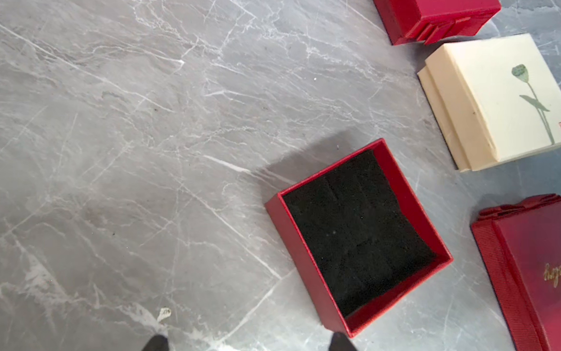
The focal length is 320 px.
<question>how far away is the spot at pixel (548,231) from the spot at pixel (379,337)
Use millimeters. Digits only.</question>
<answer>144</answer>
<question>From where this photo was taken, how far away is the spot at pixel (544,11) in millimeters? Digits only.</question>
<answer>354</answer>
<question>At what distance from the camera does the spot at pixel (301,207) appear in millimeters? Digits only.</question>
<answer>208</answer>
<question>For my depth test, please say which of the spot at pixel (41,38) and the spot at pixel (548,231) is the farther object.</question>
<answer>spot at pixel (548,231)</answer>
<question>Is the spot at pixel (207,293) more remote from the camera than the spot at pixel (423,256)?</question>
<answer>no</answer>
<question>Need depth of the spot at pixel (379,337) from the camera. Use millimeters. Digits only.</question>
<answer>214</answer>
